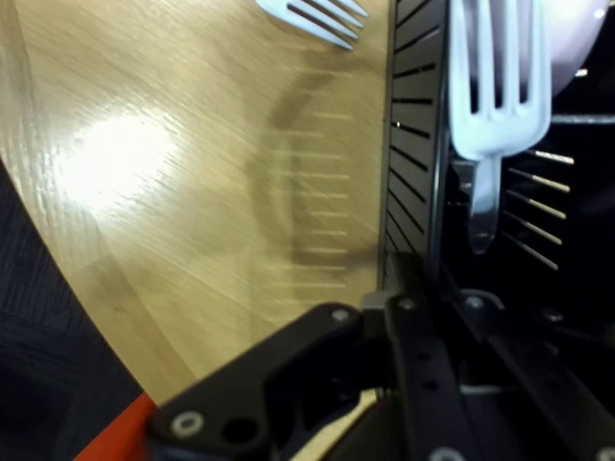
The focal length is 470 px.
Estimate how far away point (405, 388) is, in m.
0.087
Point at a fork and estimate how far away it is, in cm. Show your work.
Position in the image: (494, 132)
Endpoints: (450, 127), (548, 127)
Size in pixels = 548 - 450 = 98 px
Actual size ≈ 3.2 cm
Depth = focal length × actual size / size in pixels = 470 × 3.2 / 98 = 15.3 cm
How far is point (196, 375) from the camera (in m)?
0.268
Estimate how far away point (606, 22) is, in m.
0.161
